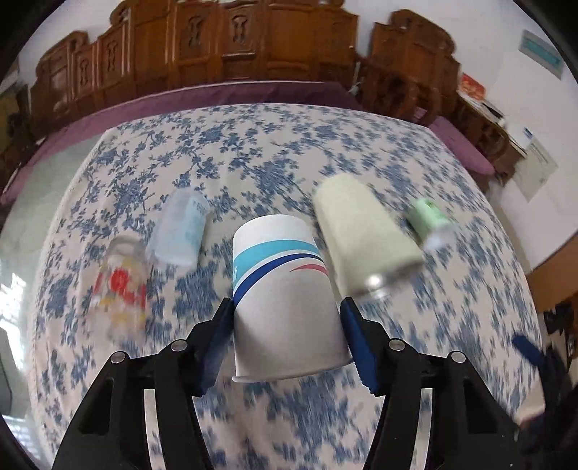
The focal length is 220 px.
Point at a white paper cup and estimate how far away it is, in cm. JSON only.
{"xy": [288, 325], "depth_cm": 9.3}
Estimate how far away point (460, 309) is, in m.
0.24
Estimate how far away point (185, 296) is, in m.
0.22
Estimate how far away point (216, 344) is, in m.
0.08
